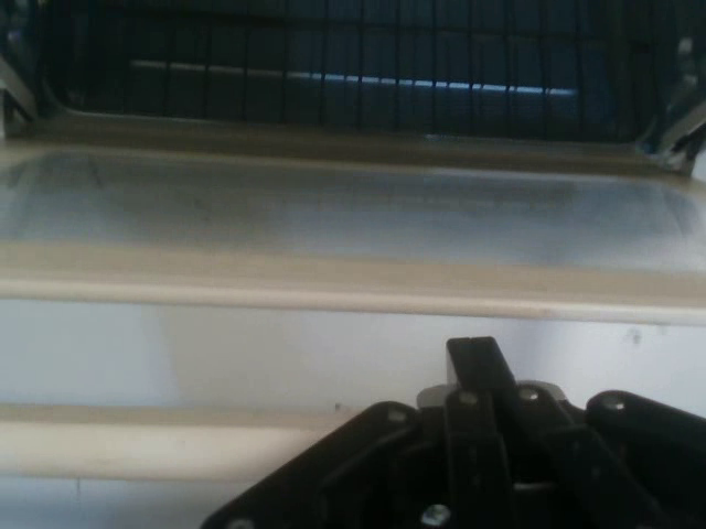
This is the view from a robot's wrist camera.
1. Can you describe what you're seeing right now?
I see my gripper in front of a pale appliance that looks like an open toy or real oven, with cream-coloured edges, a shiny panel and a shadowy interior.
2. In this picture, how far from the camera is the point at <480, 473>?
About 104 millimeters.
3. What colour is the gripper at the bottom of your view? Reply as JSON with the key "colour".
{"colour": "black"}
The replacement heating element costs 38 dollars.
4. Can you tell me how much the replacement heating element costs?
38 dollars
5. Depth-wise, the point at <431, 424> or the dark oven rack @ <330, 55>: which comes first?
The point at <431, 424>.
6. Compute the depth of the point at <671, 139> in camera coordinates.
About 379 millimeters.
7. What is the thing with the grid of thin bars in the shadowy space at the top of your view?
It looks like a wire rack.
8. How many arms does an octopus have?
An octopus has eight arms.
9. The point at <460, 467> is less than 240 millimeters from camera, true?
Yes.
